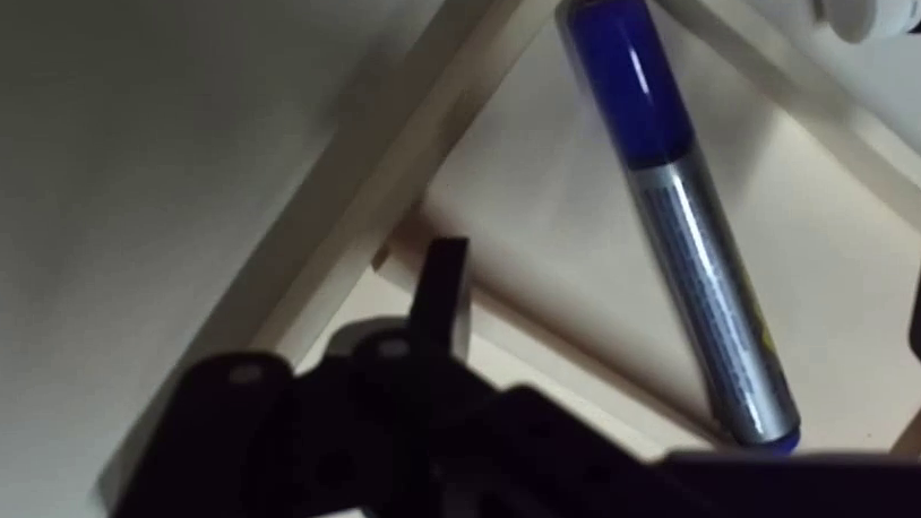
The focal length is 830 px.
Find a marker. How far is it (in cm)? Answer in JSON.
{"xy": [610, 24], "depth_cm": 18.1}
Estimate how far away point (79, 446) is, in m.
0.185
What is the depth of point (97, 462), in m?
0.187
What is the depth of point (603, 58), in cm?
18.3
